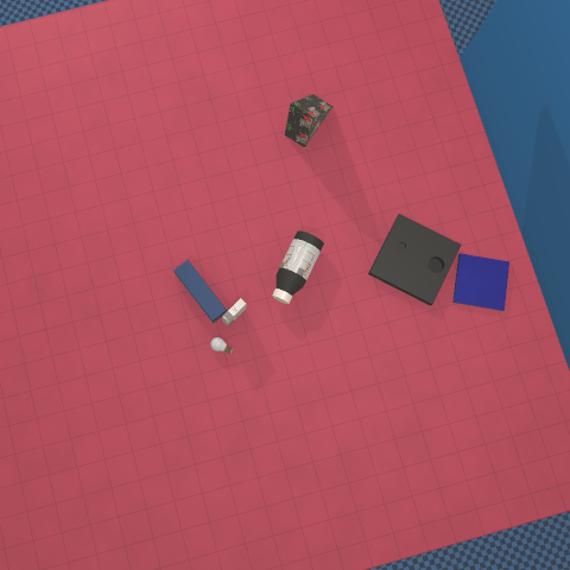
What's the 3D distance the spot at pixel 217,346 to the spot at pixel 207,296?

8.1 cm

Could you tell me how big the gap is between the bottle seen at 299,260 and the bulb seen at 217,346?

10.4 cm

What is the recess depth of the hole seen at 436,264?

1.4 cm

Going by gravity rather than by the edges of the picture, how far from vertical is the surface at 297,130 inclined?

0°

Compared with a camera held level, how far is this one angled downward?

80°

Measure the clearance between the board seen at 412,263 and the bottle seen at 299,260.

8.7 cm

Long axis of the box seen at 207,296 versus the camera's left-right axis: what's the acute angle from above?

52°

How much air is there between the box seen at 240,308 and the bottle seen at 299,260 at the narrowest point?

4.5 cm

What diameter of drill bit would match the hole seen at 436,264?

2.7 cm

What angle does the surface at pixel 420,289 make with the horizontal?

1°

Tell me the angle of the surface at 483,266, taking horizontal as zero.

0°

